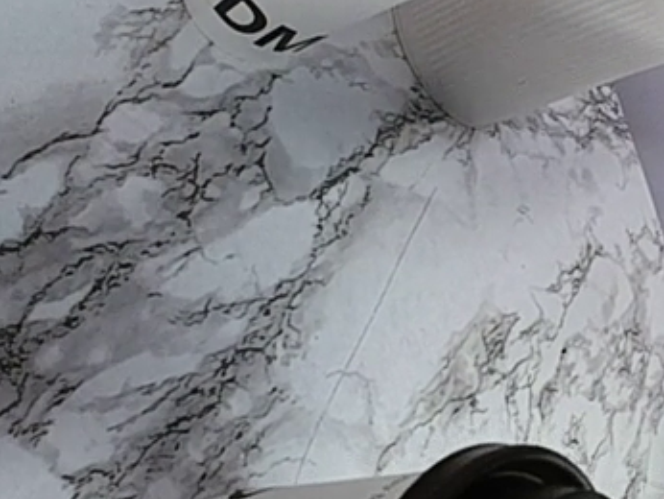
The point at x=480, y=56 is at a depth of 302 millimeters.
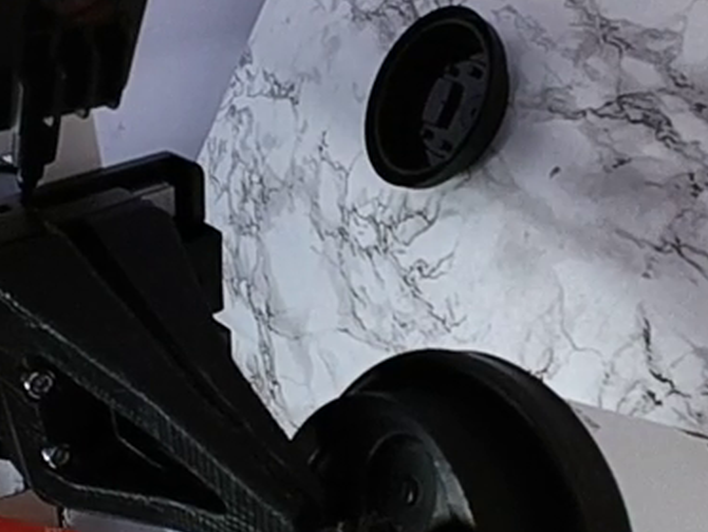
The point at x=52, y=84 is at a depth of 110 millimeters.
